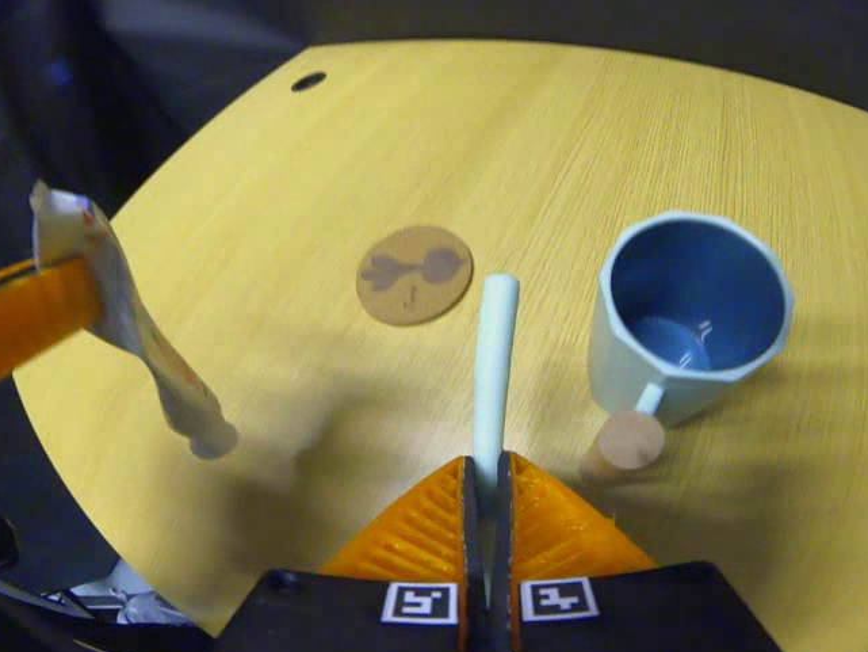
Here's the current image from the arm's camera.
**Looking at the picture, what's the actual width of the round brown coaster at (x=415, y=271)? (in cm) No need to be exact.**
Around 9 cm, I'd say.

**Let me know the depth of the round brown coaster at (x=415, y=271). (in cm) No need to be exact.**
Approximately 30 cm.

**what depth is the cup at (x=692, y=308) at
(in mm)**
That's 227 mm.

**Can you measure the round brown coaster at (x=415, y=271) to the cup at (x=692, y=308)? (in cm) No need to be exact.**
19 cm or so.

